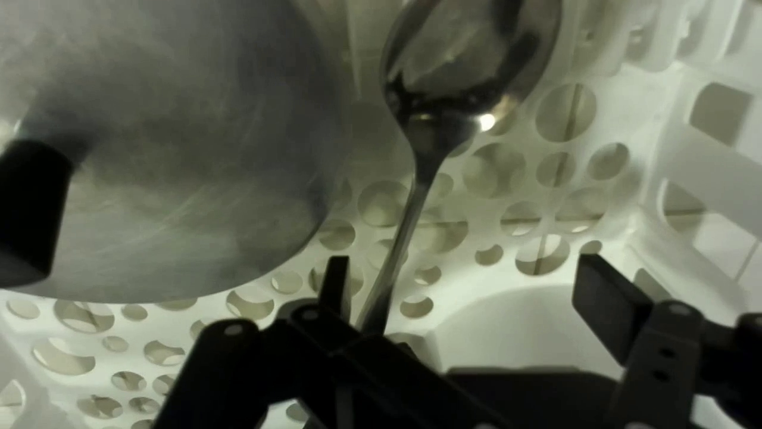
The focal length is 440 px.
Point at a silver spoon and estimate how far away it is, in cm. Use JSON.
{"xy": [417, 196], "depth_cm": 17.7}
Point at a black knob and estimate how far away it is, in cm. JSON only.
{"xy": [27, 215], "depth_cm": 9.8}
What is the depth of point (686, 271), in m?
0.168
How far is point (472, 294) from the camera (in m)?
0.215
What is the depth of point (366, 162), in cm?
17.4
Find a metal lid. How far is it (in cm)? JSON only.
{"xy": [179, 179], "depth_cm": 12.1}
